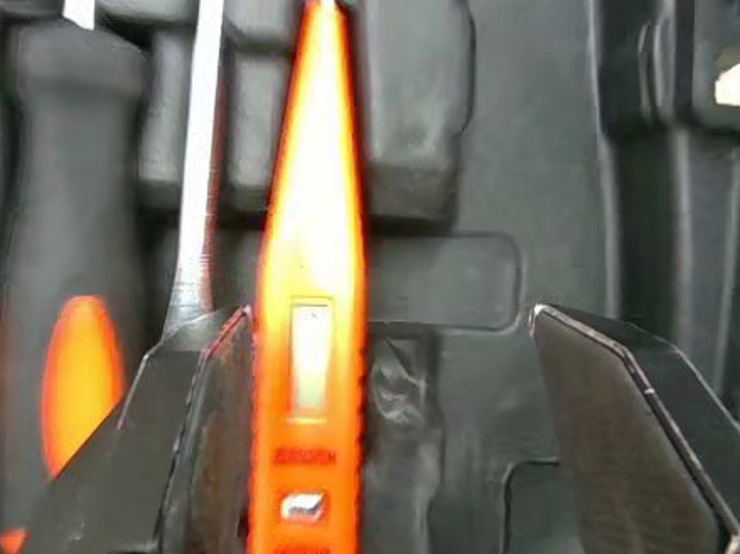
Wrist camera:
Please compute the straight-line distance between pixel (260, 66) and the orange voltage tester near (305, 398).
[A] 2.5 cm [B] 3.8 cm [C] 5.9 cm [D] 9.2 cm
C
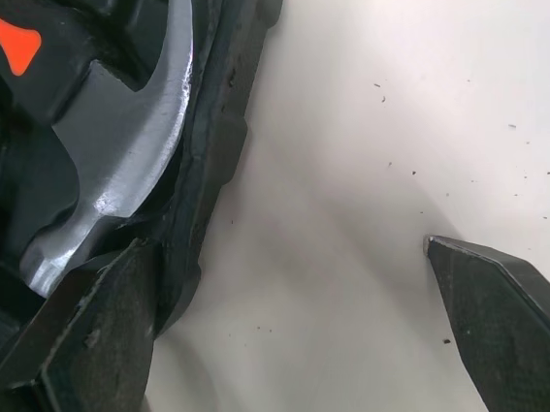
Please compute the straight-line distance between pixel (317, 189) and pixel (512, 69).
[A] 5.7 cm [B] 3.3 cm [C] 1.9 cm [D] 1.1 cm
A
